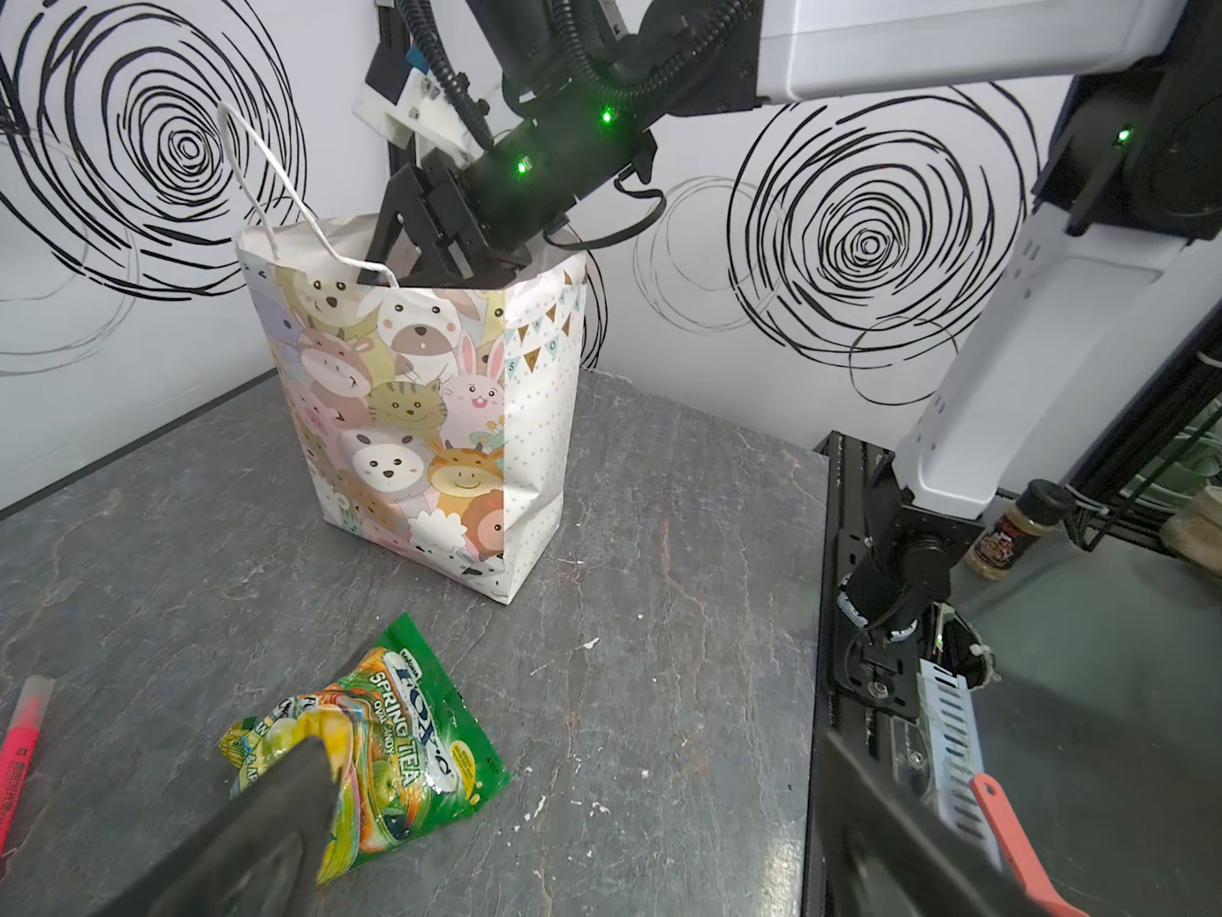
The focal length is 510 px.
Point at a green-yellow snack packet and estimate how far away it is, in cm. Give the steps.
Pixel: (420, 772)
Edges: (316, 693), (411, 839)
Apparent size = sqrt((411 - 316)**2 + (839 - 693)**2) = 174 px
Physical size ~ 10.3 cm
Depth = focal length * physical size / apparent size = 510 * 10.3 / 174 = 30.2 cm
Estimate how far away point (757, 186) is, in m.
0.63
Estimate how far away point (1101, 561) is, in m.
0.61
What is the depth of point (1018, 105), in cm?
50.6
